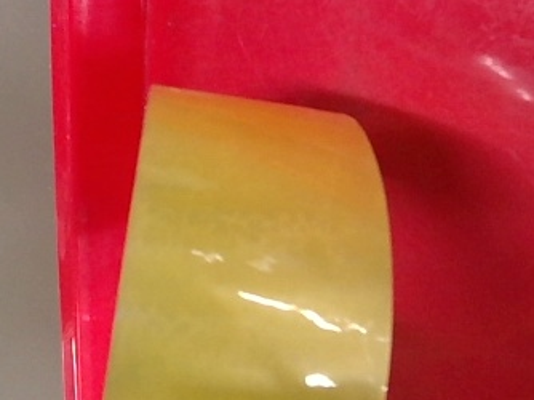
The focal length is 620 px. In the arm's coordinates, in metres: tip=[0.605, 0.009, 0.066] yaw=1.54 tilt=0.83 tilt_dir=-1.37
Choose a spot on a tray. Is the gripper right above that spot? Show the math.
Tray: pixel (478, 87)
Where the gripper would land: (311, 287)
Offset right in the picture ≈ 0.049 m
Offset up in the picture ≈ 0.076 m
Picture right, in the arm's axes = (cos(yaw), sin(yaw)) = (cos(1.54), sin(1.54)) = (0.031, 1.000)
Picture up, in the arm's axes = (-sin(yaw), cos(yaw)) = (-1.000, 0.031)
Move = offset right × picture right + offset up × picture up = 0.049 × (0.031, 1.000) + 0.076 × (-1.000, 0.031) = (-0.074, 0.051) m
Target = tip + move = (0.605, 0.009) + (-0.074, 0.051) = (0.531, 0.060) m
Distance to move = √((-0.074)² + 0.051²) = 0.090 m
Lined up (within 0.02 m)? 0.090 ≥ 0.02, so no
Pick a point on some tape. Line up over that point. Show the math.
Tape: pixel (239, 312)
Where the gripper would land: (311, 287)
Offset right in the picture ≈ 0.043 m (measured in the arm's xy plane; from this camera angle, the point appears left of the landing spot)
Offset up in the picture ≈ 0.044 m (measured in the arm's xy plane; from this camera angle, the point appears below the landing spot)
Picture right, in the arm's axes = (cos(yaw), sin(yaw)) = (cos(1.54), sin(1.54)) = (0.031, 1.000)
Picture up, in the arm's axes = (-sin(yaw), cos(yaw)) = (-1.000, 0.031)
Move = offset right × picture right + offset up × picture up = 0.043 × (0.031, 1.000) + 0.044 × (-1.000, 0.031) = (-0.043, 0.044) m
Target = tip + move = (0.605, 0.009) + (-0.043, 0.044) = (0.562, 0.053) m
Distance to move = √((-0.043)² + 0.044²) = 0.062 m
Lined up before the move (within 0.02 m)? 0.062 ≥ 0.02, so no
